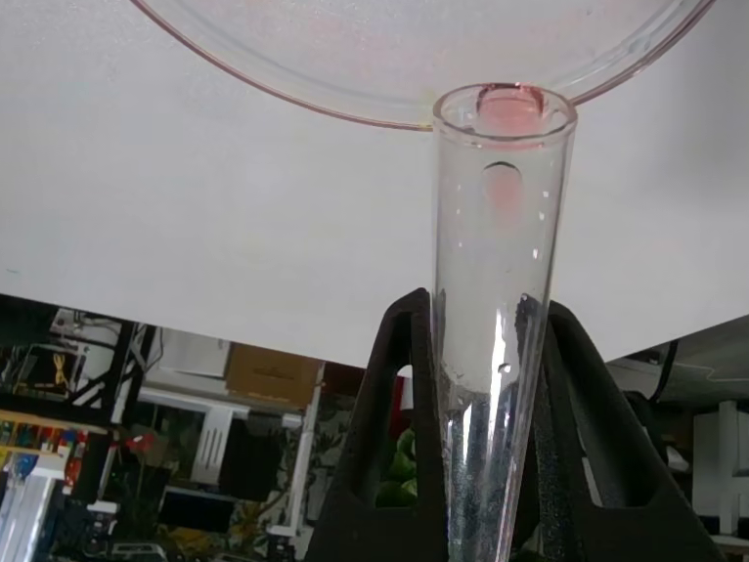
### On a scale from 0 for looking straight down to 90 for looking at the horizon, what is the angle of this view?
~70 degrees

